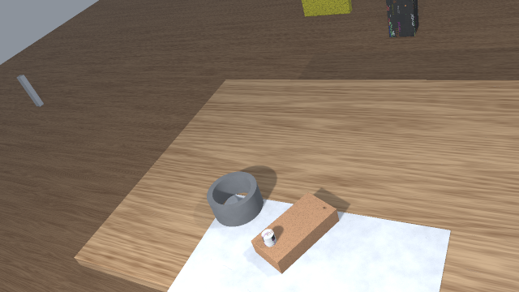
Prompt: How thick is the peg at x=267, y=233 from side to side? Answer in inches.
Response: 0.8 in

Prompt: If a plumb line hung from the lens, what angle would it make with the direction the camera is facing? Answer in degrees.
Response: 54 degrees

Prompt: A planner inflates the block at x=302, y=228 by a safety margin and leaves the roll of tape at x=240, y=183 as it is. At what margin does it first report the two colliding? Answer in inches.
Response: 2.4 in

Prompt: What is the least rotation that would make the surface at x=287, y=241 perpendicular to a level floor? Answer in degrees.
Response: 90 degrees

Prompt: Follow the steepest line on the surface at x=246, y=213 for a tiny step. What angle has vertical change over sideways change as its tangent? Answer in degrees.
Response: 90 degrees

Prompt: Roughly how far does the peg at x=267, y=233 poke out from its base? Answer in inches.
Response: 0.8 in

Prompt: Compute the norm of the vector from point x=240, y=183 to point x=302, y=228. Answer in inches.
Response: 7.3 in

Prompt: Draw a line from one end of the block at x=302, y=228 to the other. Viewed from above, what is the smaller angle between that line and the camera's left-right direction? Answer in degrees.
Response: 40 degrees

